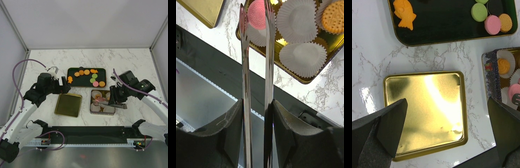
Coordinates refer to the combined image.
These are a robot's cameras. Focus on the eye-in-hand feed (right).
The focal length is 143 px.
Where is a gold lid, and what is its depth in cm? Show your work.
Pixel: (425, 109)
Opposite edges: (422, 72), (430, 153)
Apparent span = √((430 - 422)² + (153 - 72)²) = 81 px
Actual span ≈ 17.6 cm
Depth = focal length × actual span / apparent span = 143 × 17.6 / 81 = 31.1 cm
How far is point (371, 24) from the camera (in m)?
0.273
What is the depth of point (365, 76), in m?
0.271
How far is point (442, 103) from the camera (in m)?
0.326
